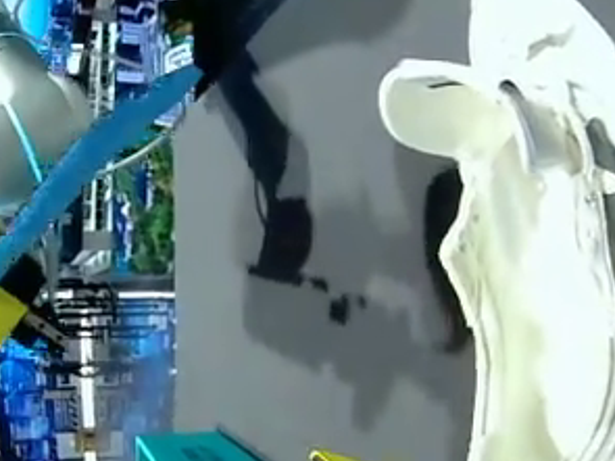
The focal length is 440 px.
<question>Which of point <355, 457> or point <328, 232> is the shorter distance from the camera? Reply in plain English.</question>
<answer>Point <355, 457> is nearer.</answer>
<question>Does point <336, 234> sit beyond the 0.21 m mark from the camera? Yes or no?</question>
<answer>yes</answer>
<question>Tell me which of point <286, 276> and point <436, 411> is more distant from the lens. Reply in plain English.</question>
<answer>Farther: point <286, 276></answer>
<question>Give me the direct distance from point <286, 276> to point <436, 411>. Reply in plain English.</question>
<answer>About 0.265 m, straight-line.</answer>
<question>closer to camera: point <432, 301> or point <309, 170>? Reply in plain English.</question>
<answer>It's point <432, 301>.</answer>
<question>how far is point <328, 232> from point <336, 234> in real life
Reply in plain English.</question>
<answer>About 0.015 m apart.</answer>
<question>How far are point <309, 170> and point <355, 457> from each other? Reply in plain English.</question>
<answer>Somewhere around 0.309 m.</answer>
